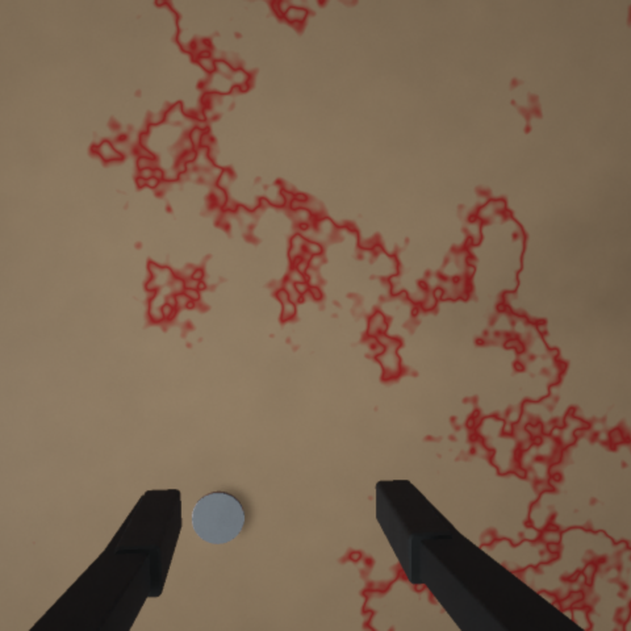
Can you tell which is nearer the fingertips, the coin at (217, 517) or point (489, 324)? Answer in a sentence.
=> Go with the coin at (217, 517).
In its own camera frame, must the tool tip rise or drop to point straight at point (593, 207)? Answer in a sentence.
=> Shift up, then it points at point (593, 207).
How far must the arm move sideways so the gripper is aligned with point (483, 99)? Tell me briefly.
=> From here, 9.5 centimetres right.
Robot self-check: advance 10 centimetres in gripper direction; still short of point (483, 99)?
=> No.
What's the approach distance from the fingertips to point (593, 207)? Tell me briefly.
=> About 7.2 centimetres.
